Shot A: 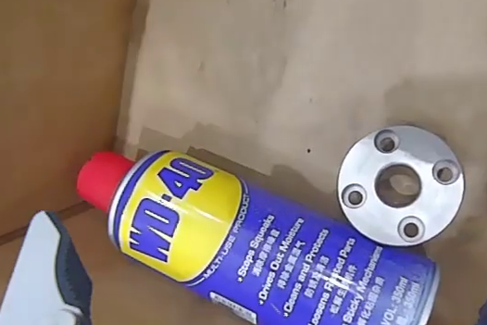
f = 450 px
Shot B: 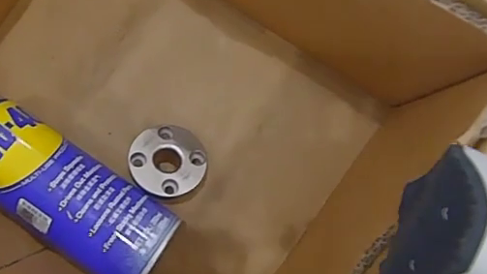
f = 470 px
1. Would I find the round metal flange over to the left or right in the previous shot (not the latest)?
Right
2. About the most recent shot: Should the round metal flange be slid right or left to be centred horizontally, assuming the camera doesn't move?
Right
